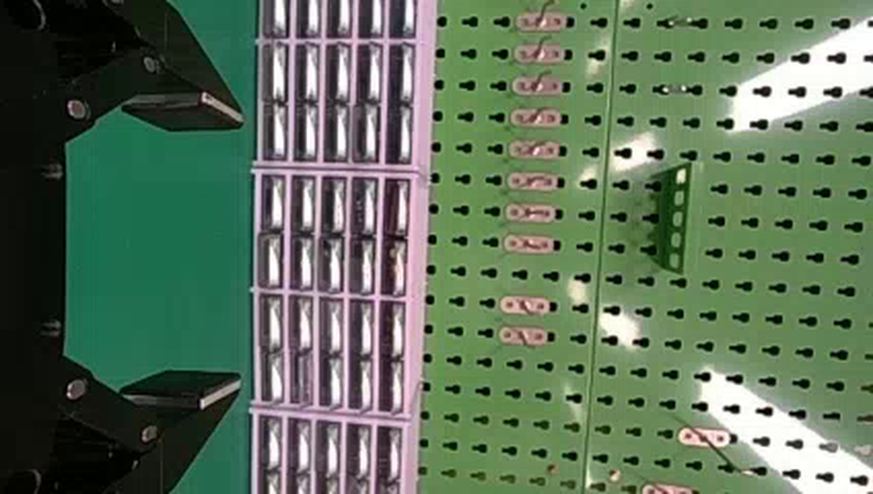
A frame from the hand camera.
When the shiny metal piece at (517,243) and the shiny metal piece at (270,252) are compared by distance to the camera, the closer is the shiny metal piece at (270,252).
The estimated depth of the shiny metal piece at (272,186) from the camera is 58.9 cm.
